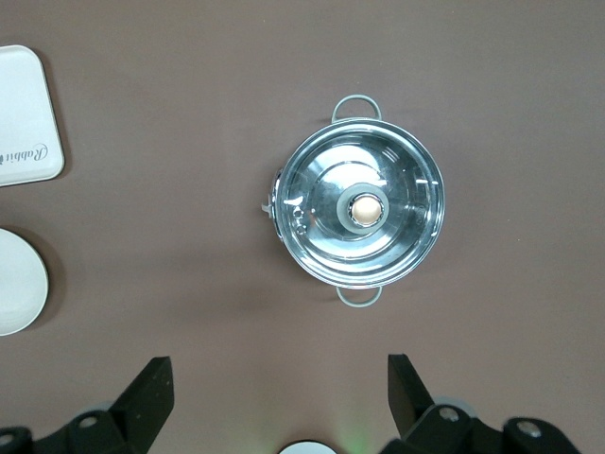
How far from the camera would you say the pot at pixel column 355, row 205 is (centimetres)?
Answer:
Looks like 47.4 cm.
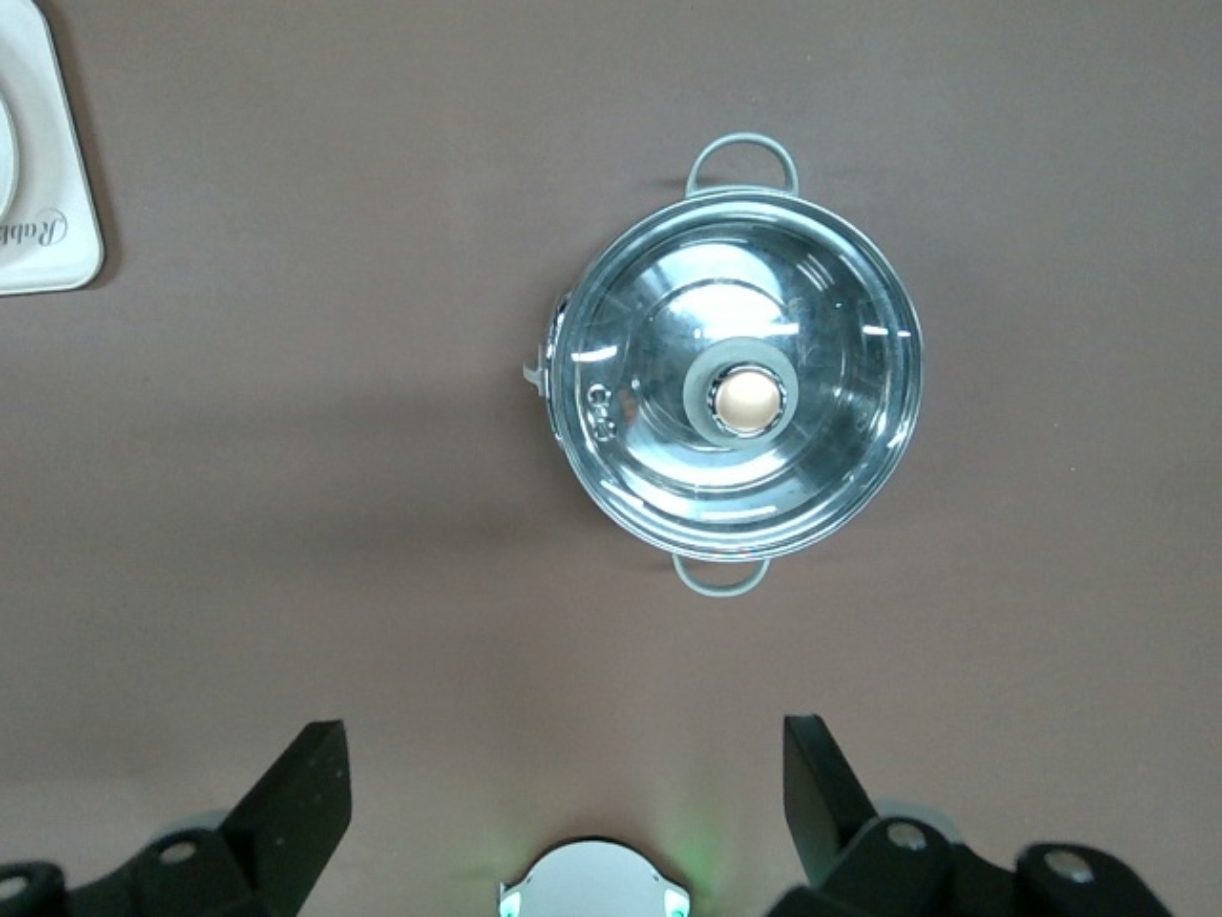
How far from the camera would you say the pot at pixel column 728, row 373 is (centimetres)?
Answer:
Looks like 43.6 cm.
